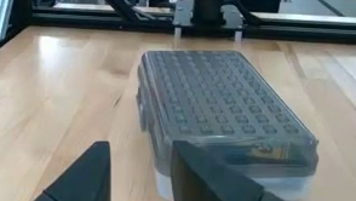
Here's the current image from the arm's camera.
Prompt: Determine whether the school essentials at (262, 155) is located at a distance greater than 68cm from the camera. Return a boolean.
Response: False

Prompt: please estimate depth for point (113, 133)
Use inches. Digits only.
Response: 16.5

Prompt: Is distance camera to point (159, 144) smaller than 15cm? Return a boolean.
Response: False

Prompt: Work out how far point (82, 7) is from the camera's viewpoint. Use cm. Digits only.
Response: 81.5

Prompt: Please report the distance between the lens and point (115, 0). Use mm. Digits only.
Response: 743

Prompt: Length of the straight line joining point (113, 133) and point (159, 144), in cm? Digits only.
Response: 11.5

